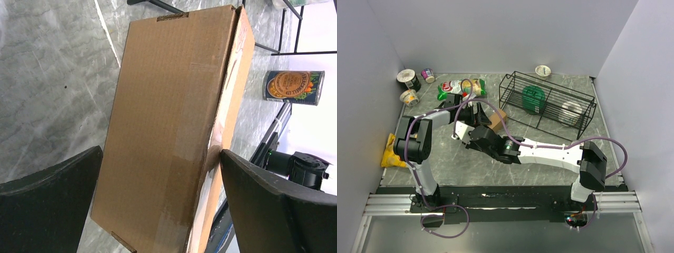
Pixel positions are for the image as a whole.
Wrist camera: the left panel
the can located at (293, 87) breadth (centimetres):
7
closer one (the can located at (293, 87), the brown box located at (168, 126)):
brown box
